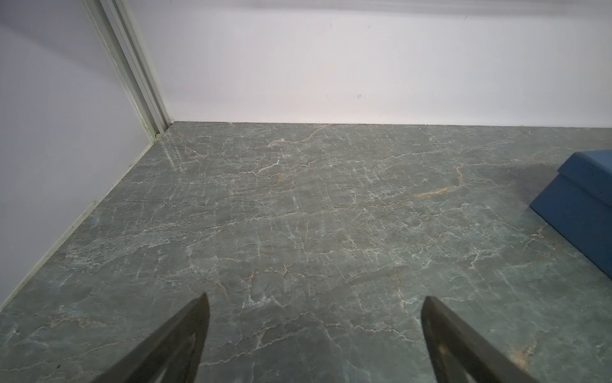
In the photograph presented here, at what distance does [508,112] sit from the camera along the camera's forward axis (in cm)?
44.9

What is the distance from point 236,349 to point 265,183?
0.182 metres

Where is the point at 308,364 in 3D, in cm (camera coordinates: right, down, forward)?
(-0.1, 12.2, 15.9)

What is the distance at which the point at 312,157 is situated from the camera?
1.135 ft

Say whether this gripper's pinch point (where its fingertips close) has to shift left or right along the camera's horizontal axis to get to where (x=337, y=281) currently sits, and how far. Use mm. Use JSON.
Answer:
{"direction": "right", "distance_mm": 27}

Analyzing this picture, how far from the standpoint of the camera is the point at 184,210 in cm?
26.3

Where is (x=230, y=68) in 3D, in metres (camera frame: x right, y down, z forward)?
(-0.144, -0.203, 0.390)

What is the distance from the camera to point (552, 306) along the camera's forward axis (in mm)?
192

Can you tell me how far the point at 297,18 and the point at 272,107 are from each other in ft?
0.479

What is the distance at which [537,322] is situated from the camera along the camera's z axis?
0.182m

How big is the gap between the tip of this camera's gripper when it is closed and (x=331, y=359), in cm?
9.8

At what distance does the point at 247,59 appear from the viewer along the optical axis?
383mm

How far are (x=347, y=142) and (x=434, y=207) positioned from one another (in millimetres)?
170

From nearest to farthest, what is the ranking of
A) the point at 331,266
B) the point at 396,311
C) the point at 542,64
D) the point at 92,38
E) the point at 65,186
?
the point at 396,311 → the point at 331,266 → the point at 65,186 → the point at 92,38 → the point at 542,64

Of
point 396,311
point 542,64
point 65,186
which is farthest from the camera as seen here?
point 542,64

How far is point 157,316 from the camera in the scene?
180 mm

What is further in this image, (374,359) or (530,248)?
(530,248)

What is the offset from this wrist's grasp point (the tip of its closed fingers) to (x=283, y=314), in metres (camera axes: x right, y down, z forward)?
(-0.022, 0.049, 0.089)

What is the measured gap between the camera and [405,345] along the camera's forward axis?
0.555 ft

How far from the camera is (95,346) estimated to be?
6.50 inches

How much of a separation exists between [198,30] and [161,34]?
61 mm

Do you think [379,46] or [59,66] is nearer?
[59,66]

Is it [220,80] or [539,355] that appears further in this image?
[220,80]

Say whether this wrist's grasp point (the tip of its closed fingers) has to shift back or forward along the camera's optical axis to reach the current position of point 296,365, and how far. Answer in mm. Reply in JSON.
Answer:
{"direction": "forward", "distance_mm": 65}

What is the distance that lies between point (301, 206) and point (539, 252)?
0.868ft

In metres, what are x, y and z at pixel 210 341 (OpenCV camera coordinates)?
(-0.078, 0.112, 0.168)

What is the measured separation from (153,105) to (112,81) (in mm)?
69
